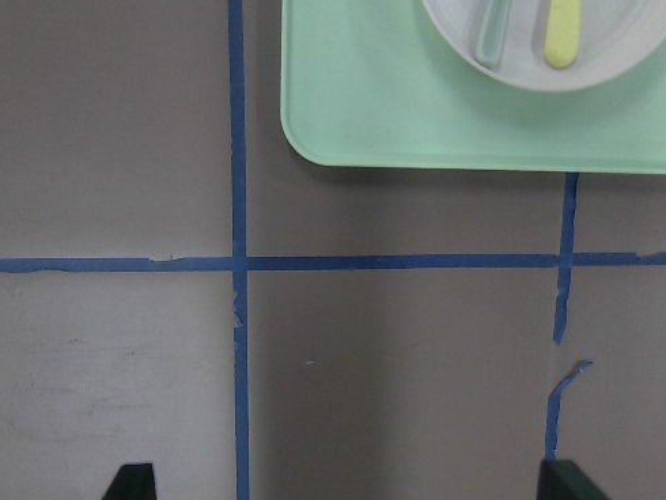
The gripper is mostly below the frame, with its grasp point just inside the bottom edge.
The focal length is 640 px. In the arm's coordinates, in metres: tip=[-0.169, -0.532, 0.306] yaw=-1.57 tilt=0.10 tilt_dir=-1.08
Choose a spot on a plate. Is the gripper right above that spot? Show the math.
Plate: pixel (621, 30)
Spot straight below the gripper: (289, 311)
Offset right in the image: about 0.226 m
Offset up in the image: about 0.186 m
Image right, in the arm's axes = (cos(yaw), sin(yaw)) = (cos(-1.57), sin(-1.57)) = (0.001, -1.000)
Image up, in the arm's axes = (-sin(yaw), cos(yaw)) = (1.000, 0.001)
Move = offset right * image right + offset up * image up = 0.226 * (0.001, -1.000) + 0.186 * (1.000, 0.001) = (0.186, -0.226) m
Target = tip + move = (-0.169, -0.532) + (0.186, -0.226) = (0.017, -0.758) m
Length of the move = sqrt(0.186^2 + (-0.226)^2) = 0.293 m
Lined up (within 0.02 m)? 0.293 >= 0.02, so no
